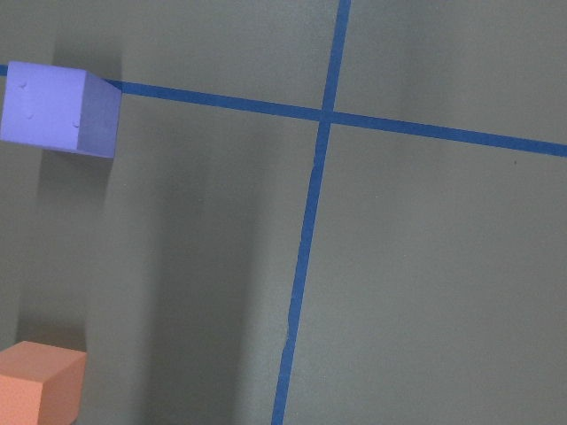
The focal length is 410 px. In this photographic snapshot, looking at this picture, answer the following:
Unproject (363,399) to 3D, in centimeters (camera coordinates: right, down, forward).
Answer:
(7.0, 16.5, 35.7)

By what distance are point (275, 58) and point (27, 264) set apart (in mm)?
288

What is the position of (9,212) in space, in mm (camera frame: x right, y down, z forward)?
(-248, 2, 368)

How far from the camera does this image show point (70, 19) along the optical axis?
0.362 meters

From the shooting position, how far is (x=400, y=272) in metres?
0.354

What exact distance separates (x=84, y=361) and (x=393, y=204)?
1.011 ft

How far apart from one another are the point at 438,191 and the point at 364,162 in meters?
0.068

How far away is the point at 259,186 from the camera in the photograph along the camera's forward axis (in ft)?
1.173

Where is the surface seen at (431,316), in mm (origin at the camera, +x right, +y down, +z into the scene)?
(127, 91, 353)

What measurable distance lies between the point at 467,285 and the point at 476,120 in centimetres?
14.1

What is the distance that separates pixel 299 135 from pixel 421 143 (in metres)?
0.105

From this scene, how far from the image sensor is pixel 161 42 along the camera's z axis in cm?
35.9

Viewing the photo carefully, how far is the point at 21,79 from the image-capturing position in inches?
12.00

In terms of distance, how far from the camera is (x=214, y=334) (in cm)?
36.2

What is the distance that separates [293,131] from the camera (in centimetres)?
35.5

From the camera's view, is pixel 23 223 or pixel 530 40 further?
pixel 23 223

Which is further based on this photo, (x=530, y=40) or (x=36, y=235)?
(x=36, y=235)

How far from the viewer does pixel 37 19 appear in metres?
0.364

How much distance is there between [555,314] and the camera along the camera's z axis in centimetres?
34.8

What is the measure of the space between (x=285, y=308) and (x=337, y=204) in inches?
4.02
